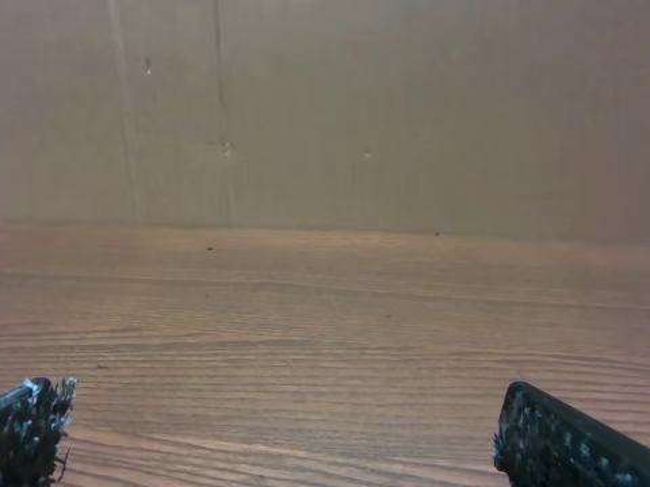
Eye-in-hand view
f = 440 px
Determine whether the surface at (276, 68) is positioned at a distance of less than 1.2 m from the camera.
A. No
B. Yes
B
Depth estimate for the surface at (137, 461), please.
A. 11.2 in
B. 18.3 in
A
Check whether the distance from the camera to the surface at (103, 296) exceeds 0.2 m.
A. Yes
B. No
A
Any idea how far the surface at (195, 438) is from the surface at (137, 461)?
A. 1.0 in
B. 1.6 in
B
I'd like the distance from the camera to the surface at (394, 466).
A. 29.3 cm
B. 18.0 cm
A
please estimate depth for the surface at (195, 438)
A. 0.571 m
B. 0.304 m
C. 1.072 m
B
